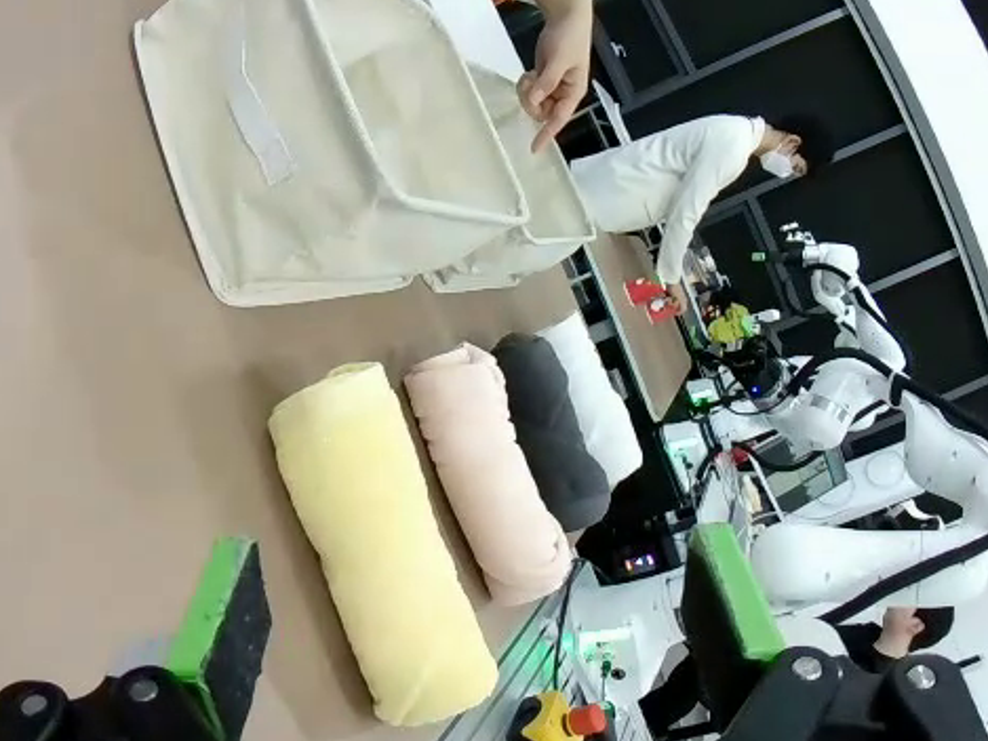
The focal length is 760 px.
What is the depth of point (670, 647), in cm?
109.1
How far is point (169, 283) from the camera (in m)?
0.422
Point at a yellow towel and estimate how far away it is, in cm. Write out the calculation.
Pixel: (384, 544)
Opposite edges: (323, 569), (440, 526)
Span in pixels = sqrt((440 - 323)**2 + (569 - 526)**2) = 125 px
Real span ~ 7.4 cm
Distance = focal length * real span / span in pixels = 760 * 7.4 / 125 = 45.0 cm
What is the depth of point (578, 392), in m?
0.932
